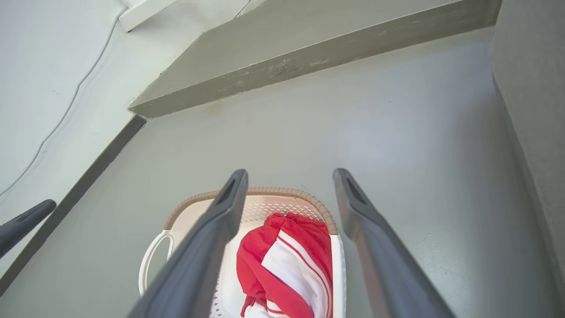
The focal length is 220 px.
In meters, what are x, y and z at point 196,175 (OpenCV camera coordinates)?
(-0.221, 0.044, 0.560)

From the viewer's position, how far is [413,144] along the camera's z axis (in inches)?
14.15

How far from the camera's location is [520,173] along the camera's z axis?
0.916 feet

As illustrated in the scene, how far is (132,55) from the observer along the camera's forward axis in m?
0.647

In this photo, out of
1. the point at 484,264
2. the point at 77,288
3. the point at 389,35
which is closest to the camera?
the point at 484,264

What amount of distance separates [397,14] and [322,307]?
50.2 cm

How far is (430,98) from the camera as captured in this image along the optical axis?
378 millimetres

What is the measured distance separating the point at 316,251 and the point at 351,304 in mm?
85

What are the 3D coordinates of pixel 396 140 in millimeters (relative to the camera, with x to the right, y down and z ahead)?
(200, -32, 375)

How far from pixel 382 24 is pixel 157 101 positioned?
66.2 cm

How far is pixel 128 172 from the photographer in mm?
704

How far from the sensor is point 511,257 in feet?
0.830

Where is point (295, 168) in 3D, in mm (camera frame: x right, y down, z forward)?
(28, 19, 441)

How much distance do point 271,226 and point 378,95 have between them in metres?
0.322

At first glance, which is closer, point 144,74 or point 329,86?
point 329,86

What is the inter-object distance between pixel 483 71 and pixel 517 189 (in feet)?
0.684

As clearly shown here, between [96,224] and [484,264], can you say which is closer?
[484,264]

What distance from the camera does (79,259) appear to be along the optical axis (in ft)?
2.092

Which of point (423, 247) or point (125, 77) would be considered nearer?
point (423, 247)

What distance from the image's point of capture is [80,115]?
65.4 centimetres

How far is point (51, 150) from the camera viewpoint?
66.1 cm

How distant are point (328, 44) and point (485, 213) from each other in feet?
1.313

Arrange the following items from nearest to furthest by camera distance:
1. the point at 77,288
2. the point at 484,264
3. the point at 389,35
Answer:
the point at 484,264 < the point at 389,35 < the point at 77,288
